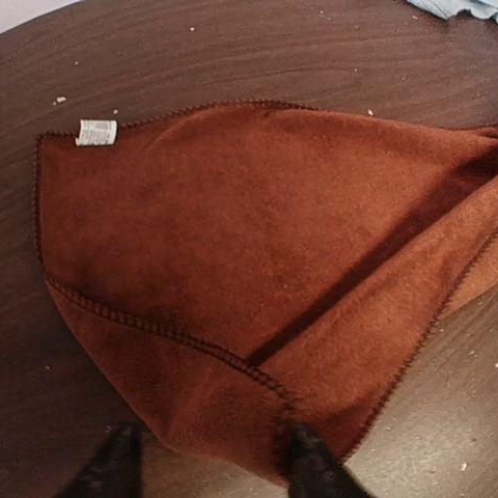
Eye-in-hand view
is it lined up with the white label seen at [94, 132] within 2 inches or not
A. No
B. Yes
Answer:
A. No
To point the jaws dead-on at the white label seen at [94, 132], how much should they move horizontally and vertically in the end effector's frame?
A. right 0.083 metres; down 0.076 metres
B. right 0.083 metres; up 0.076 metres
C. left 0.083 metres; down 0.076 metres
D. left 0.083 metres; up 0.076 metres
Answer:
D. left 0.083 metres; up 0.076 metres
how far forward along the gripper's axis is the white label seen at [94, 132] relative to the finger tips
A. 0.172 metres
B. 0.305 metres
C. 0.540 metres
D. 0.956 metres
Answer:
A. 0.172 metres
